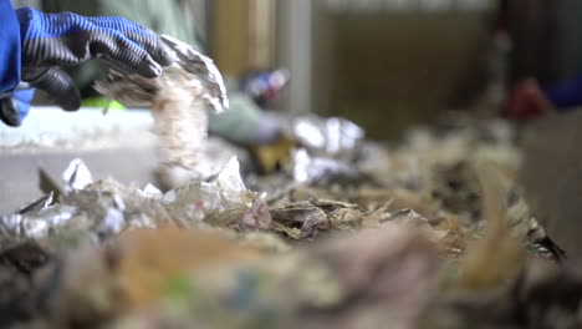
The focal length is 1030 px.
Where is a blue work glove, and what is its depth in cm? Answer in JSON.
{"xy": [82, 47], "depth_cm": 115.0}
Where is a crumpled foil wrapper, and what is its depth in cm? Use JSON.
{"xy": [328, 136], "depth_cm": 251.5}
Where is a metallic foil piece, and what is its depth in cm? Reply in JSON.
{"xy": [200, 71], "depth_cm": 126.9}
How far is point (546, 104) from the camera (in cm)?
287.3
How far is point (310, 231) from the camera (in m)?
1.116
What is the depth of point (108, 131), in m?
1.635
